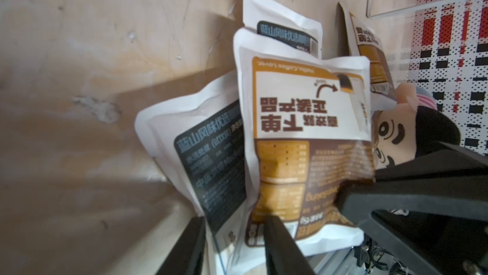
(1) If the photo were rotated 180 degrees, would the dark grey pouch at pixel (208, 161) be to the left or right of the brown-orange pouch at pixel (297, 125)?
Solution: Right
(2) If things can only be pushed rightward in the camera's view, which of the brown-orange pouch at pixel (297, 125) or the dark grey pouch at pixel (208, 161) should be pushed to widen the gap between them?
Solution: The brown-orange pouch
